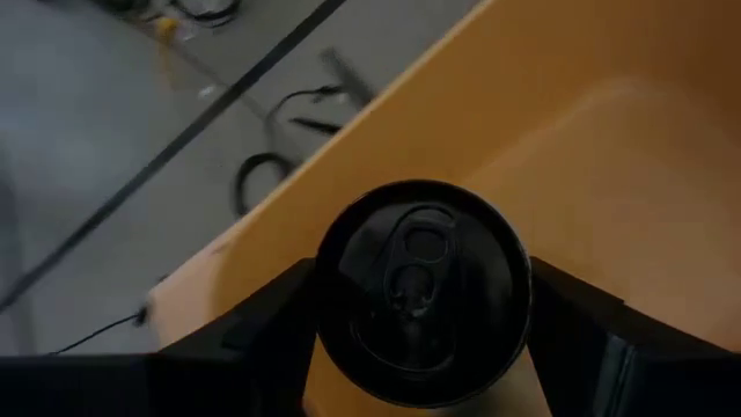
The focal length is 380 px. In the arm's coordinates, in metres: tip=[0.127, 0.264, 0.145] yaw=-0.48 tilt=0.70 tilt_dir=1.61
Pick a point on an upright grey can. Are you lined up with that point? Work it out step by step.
Upright grey can: pixel (423, 291)
Going straight down, the gripper lands at: (407, 277)
Error right in the image: about 0.008 m
Error up in the image: about -0.005 m
Image right, in the arm's axes = (cos(yaw), sin(yaw)) = (cos(-0.48), sin(-0.48)) = (0.887, -0.462)
Image up, in the arm's axes = (-sin(yaw), cos(yaw)) = (0.462, 0.887)
Move = error right * image right + error up * image up = 0.008 * (0.887, -0.462) + (-0.005) * (0.462, 0.887) = (0.005, -0.008) m
New position = tip + move = (0.127, 0.264) + (0.005, -0.008) = (0.132, 0.256) m
Distance to move = sqrt(0.005^2 + (-0.008)^2) = 0.009 m
Lined up (within 0.02 m)? 0.009 < 0.02, so yes
